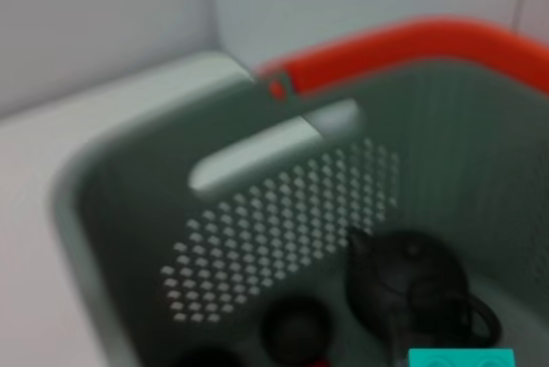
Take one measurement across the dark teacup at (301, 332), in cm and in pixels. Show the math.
True span ≈ 4.6 cm
Opposite edges: (261, 332), (332, 332)
Span in pixels = 332 − 261 = 71 px
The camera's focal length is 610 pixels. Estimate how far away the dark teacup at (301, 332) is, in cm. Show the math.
Distance from the camera = focal length × true span / span in pixels = 610 × 4.6 / 71 = 39.5 cm
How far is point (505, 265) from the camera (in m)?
0.41
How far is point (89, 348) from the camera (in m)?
0.41
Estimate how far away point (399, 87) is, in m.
0.37
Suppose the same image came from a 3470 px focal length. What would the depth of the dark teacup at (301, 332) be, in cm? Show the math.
Distance from the camera = focal length × true span / span in pixels = 3470 × 4.6 / 71 = 224.8 cm
